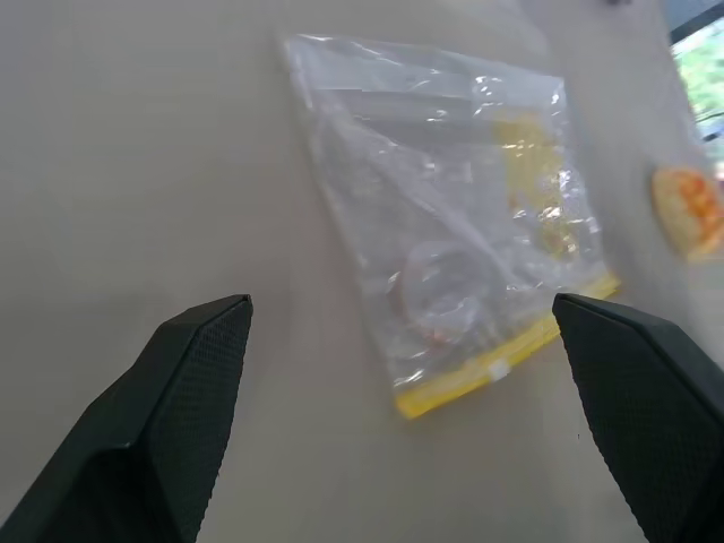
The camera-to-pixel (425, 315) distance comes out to 169mm.
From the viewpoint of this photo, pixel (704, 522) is 58mm away.
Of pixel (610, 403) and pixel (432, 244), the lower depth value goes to pixel (610, 403).
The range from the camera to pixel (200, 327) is 73mm.
